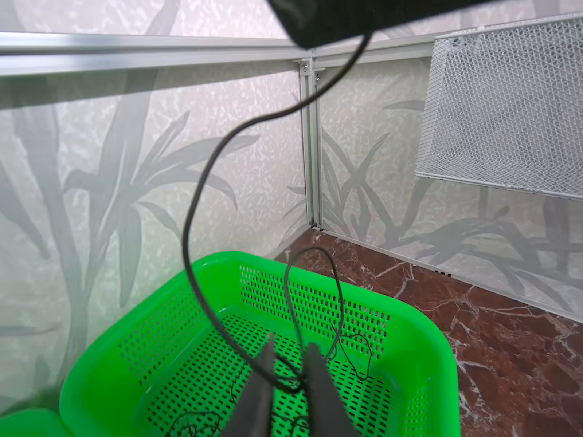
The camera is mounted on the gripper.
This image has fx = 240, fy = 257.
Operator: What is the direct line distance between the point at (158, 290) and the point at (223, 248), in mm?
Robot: 151 mm.
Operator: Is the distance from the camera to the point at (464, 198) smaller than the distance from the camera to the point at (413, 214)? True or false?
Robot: True.
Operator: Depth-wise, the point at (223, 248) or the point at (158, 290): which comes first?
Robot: The point at (158, 290).
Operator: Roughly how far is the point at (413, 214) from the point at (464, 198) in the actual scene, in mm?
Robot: 100 mm.
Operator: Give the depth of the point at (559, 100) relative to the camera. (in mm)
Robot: 282 mm.
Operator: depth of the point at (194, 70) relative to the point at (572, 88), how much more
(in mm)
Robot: 91 mm.
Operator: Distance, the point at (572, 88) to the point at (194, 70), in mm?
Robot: 470 mm.
